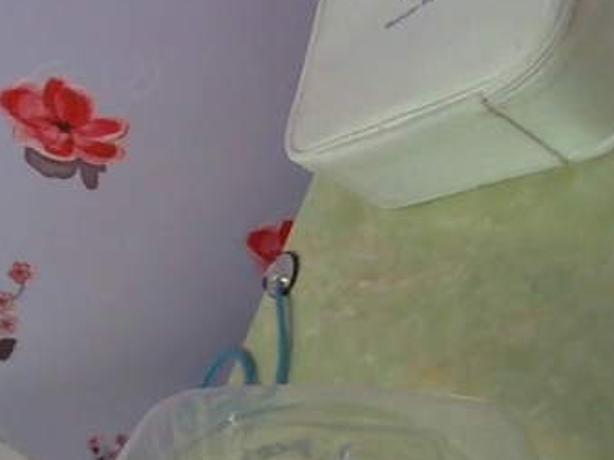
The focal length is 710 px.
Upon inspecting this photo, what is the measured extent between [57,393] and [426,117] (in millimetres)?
461

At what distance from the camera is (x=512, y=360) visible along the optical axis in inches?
16.70

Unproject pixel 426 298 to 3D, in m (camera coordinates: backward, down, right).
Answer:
(-0.504, 0.049, 0.085)

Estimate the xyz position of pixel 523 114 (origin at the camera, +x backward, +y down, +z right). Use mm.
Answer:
(-403, -64, 120)

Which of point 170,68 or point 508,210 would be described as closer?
point 508,210

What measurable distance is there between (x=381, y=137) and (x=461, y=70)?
0.075 metres

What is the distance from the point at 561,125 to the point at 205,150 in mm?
396

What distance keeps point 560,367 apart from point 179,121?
44.6 cm

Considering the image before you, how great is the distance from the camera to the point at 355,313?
1.854ft

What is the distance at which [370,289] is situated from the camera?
1.840ft

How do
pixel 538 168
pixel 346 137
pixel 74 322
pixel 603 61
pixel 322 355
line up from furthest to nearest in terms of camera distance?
1. pixel 74 322
2. pixel 322 355
3. pixel 346 137
4. pixel 538 168
5. pixel 603 61

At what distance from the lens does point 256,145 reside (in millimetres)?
744

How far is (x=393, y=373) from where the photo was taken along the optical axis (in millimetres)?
503

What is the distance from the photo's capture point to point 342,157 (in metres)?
0.508

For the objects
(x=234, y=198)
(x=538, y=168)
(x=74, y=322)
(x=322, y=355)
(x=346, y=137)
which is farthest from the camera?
(x=234, y=198)

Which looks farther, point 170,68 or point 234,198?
point 234,198

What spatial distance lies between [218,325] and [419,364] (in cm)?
31.7

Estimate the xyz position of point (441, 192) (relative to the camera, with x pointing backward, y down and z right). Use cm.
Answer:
(-52.0, -2.6, 9.7)

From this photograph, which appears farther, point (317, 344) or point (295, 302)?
point (295, 302)

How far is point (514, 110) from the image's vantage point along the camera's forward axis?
401 millimetres

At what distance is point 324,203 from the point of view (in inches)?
26.12

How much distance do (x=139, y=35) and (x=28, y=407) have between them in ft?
1.218

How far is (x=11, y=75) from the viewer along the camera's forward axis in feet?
2.059
